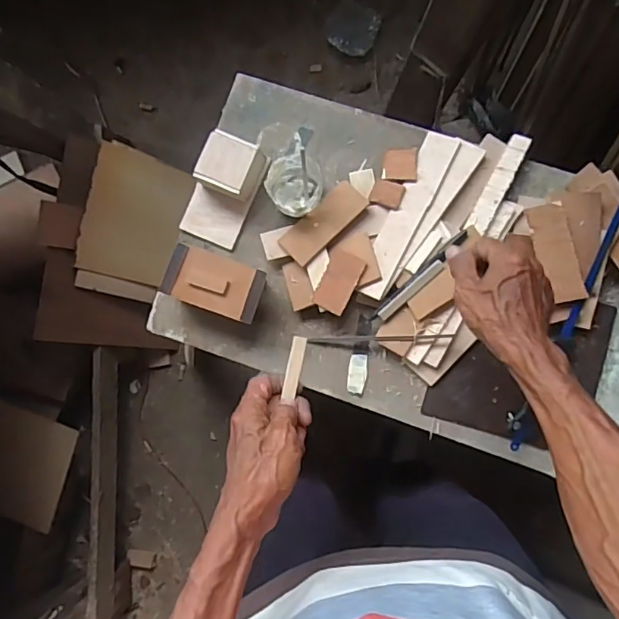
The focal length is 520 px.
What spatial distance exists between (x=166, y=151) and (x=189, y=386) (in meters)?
0.559

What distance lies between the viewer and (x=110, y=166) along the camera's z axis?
1006 mm

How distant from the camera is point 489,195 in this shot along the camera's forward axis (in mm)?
601

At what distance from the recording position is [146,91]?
1.252 metres

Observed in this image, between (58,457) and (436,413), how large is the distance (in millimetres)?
824

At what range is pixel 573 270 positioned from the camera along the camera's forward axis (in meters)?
0.561

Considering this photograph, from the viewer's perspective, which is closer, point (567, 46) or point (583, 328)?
point (583, 328)

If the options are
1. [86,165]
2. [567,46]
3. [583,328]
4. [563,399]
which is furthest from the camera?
[86,165]

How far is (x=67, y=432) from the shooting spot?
42.40 inches

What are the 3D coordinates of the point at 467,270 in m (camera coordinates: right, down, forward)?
(0.146, -0.037, 0.475)

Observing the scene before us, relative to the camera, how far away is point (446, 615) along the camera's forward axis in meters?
0.378

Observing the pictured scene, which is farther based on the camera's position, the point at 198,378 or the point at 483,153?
the point at 198,378

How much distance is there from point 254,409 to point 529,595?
28.4 cm

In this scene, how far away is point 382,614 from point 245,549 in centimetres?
10.7

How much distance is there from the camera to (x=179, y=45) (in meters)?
1.243

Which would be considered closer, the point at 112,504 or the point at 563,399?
the point at 563,399

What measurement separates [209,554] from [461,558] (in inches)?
9.04

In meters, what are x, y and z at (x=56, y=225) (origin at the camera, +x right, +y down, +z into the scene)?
(-0.472, -0.157, 0.967)

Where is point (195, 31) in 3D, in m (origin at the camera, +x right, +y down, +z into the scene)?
(-0.273, -0.670, 1.233)

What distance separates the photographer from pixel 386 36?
1185 mm

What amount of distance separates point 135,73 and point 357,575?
4.049 ft

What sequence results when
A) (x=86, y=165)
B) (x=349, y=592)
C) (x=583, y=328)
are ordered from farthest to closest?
1. (x=86, y=165)
2. (x=583, y=328)
3. (x=349, y=592)

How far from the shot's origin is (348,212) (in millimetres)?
611
